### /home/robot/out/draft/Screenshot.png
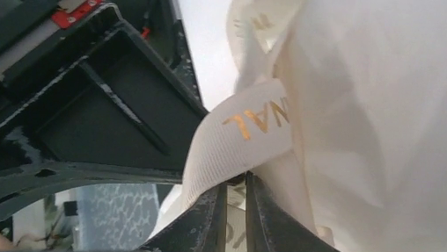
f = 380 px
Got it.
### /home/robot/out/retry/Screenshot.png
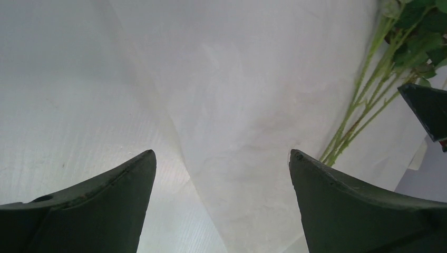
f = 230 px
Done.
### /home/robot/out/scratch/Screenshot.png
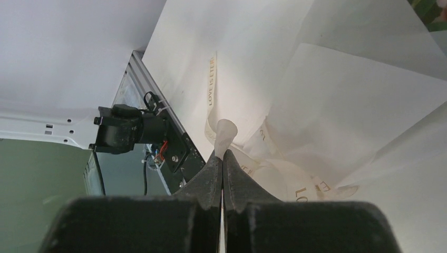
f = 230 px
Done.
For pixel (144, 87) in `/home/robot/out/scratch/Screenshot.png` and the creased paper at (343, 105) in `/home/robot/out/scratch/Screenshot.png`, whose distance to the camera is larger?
Pixel (144, 87) in `/home/robot/out/scratch/Screenshot.png`.
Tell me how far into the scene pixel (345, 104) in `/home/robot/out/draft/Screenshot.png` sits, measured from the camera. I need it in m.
0.218 m.
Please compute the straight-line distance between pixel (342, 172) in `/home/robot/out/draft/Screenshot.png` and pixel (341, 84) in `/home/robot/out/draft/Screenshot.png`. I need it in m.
0.052 m.
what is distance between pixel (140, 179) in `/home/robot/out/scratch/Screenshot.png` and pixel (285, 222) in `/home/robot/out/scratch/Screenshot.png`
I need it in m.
0.602 m.
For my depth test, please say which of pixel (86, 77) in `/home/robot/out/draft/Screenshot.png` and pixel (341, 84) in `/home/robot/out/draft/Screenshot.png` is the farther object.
Pixel (341, 84) in `/home/robot/out/draft/Screenshot.png`.
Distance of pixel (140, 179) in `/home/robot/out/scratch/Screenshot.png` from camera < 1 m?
Yes.
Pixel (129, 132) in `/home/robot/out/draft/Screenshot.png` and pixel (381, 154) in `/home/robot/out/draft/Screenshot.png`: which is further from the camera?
Pixel (381, 154) in `/home/robot/out/draft/Screenshot.png`.
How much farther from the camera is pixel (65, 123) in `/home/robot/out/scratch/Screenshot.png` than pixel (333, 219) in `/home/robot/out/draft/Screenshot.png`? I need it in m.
0.146 m.
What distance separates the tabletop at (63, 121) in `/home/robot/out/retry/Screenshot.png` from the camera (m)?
0.163 m.
